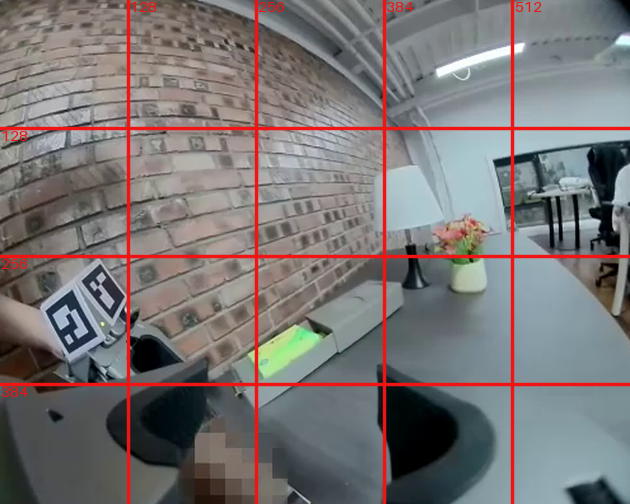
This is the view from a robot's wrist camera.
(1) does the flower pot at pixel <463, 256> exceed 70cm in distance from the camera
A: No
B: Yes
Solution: A
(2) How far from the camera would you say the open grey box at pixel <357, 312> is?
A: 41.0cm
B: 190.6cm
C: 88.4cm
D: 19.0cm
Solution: A
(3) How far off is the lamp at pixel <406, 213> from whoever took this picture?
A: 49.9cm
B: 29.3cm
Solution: A
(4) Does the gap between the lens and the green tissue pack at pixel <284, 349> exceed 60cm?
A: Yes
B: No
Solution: B
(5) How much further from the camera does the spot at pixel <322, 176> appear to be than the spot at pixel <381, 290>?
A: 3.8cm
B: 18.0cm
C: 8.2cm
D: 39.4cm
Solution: D
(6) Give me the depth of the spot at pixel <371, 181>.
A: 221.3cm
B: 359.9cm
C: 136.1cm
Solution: C
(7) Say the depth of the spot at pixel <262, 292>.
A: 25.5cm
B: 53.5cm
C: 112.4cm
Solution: B
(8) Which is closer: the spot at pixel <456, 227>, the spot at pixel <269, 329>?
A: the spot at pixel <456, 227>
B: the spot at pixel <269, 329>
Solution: A
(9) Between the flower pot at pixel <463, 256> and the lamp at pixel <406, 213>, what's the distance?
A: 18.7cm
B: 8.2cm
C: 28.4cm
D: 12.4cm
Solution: A
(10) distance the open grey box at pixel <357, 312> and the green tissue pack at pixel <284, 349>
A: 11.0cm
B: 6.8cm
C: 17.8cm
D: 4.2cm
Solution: C
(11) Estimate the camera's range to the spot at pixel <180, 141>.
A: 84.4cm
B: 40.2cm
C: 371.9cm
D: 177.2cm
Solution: B
